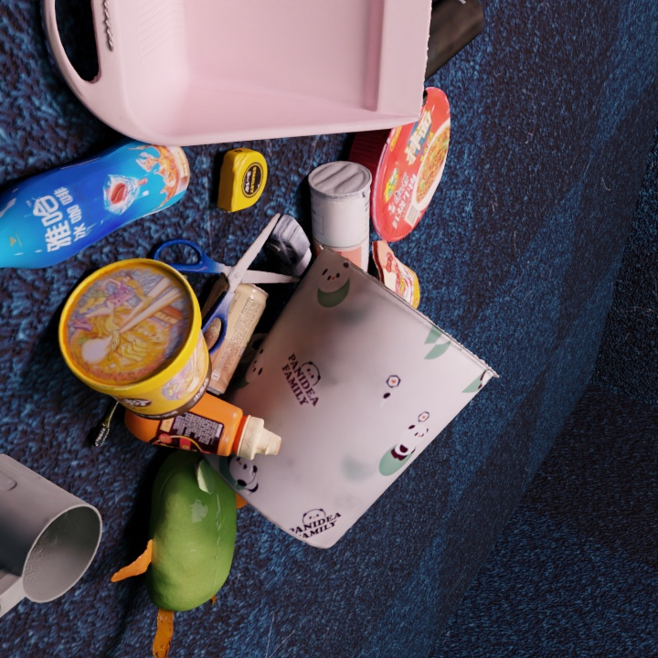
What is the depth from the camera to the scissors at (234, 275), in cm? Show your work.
Edge pixels: (203, 322), (310, 257)
Physical span parallel to the image plane ≈ 12.1 cm
Span in pixels = √((310 - 203)² + (322 - 257)²) = 125 px
Focal length ≈ 840 px
Distance from the camera = focal length · physical span / span in pixels = 840 · 12.1 / 125 = 81.3 cm
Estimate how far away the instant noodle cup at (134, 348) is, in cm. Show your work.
Edge pixels: (139, 258), (140, 416)
Physical span parallel to the image plane ≈ 13.6 cm
Span in pixels = √((140 - 139)² + (416 - 258)²) = 158 px
Distance from the camera = focal length · physical span / span in pixels = 840 · 13.6 / 158 = 72.3 cm
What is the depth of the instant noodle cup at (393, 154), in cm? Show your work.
Edge pixels: (433, 87), (387, 241)
Physical span parallel to the image plane ≈ 20.1 cm
Span in pixels = √((433 - 387)² + (241 - 87)²) = 161 px
Distance from the camera = focal length · physical span / span in pixels = 840 · 20.1 / 161 = 104.9 cm
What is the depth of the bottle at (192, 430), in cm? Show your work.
Edge pixels: (125, 411), (281, 438)
Physical span parallel to the image plane ≈ 15.2 cm
Span in pixels = √((281 - 125)² + (438 - 411)²) = 158 px
Distance from the camera = focal length · physical span / span in pixels = 840 · 15.2 / 158 = 80.8 cm
